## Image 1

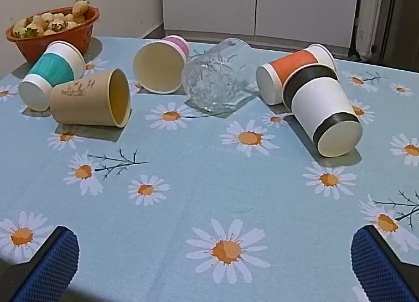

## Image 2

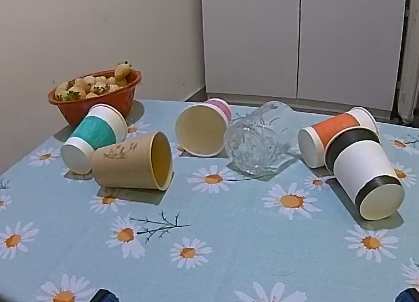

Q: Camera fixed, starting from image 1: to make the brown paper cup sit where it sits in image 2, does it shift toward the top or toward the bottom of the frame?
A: toward the bottom
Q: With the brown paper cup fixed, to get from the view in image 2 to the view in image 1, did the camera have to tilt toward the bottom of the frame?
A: yes
